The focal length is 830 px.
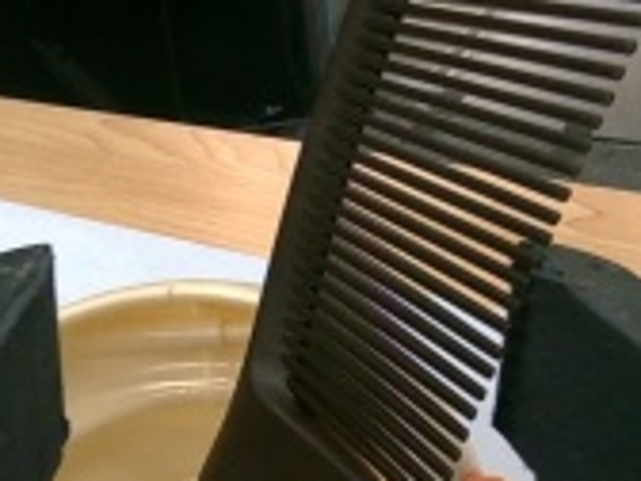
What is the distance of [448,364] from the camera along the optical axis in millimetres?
92

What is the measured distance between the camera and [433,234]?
97 millimetres

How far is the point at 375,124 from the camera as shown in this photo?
4.07 inches

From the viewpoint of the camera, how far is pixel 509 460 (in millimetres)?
231

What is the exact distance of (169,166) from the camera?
397mm

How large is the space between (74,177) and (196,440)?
0.845 ft

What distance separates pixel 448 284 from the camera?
3.73 inches

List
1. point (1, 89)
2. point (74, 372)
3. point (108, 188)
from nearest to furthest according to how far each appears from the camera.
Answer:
point (74, 372) → point (108, 188) → point (1, 89)

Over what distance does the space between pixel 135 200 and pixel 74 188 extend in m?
0.036

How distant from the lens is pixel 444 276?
9.6 centimetres

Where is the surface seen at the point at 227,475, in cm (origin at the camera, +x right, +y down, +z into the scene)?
(-1.4, 3.6, 12.4)

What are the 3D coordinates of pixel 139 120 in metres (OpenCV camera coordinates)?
(-0.095, -0.063, 0.434)

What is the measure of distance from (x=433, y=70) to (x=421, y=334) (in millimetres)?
30

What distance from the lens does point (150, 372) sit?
0.164 meters

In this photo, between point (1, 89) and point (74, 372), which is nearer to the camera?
point (74, 372)

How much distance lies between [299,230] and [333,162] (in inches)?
0.39

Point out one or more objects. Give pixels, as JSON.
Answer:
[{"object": "comb", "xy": [429, 227]}]

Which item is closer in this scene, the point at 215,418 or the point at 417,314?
the point at 417,314
